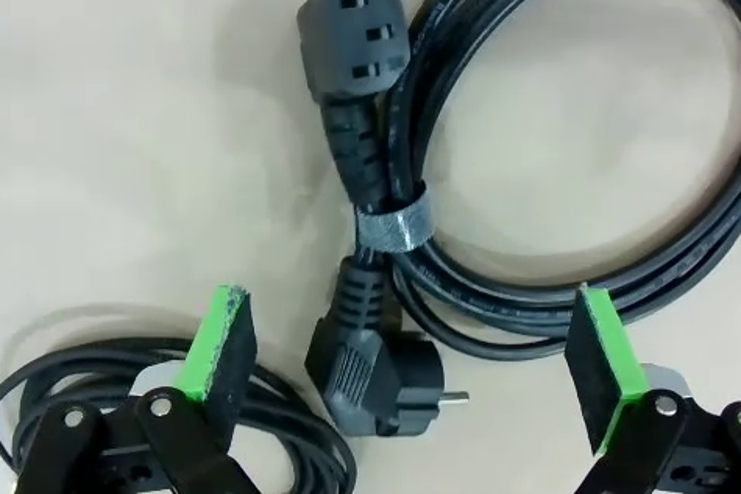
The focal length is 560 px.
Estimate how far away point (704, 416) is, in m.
0.096
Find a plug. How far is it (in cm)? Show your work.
Location: (376, 377)
Endpoints: (318, 390), (403, 332)
Size in pixels = √((403 - 318)² + (390 - 332)²) = 103 px
Real size ≈ 3.2 cm
Depth = focal length × real size / size in pixels = 560 × 3.2 / 103 = 17.4 cm
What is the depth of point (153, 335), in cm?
18.1
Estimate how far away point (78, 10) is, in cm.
12.8
